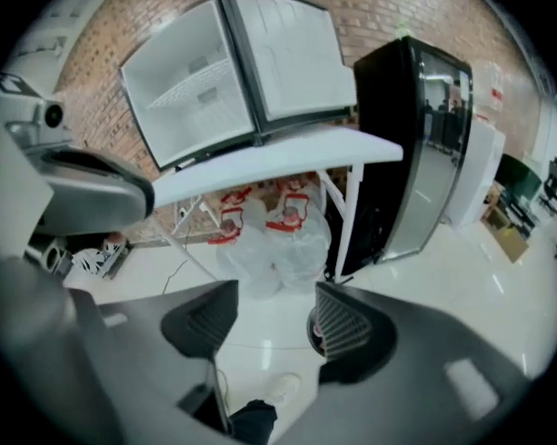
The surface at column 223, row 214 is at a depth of 0.58 metres.
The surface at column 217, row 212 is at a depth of 0.99 metres.
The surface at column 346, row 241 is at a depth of 0.48 metres.
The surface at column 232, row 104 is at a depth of 0.31 metres.
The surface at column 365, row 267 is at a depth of 0.75 metres.
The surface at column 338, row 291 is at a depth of 0.07 metres.
